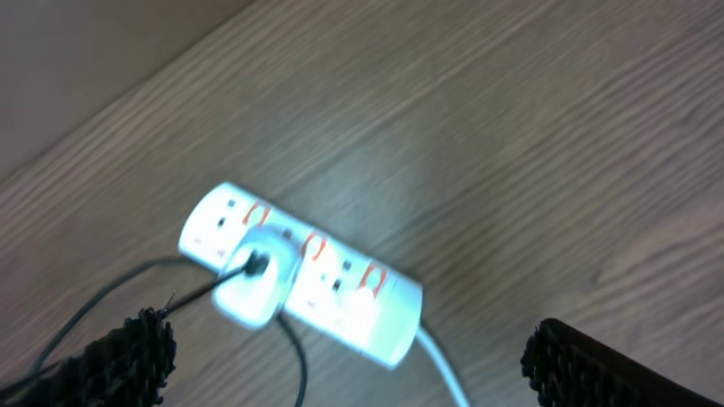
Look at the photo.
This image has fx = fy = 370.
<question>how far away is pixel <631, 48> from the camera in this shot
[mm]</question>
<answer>I'd say 310 millimeters.</answer>
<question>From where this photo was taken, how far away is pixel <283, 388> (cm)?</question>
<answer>Maybe 31.0 centimeters.</answer>
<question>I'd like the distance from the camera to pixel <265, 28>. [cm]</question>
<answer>I'd say 34.3 centimeters.</answer>
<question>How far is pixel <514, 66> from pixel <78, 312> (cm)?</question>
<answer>Somewhere around 45.0 centimeters.</answer>
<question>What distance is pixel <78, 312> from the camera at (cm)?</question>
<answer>Somewhere near 33.4 centimeters.</answer>
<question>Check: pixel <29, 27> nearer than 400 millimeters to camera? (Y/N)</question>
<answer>Y</answer>
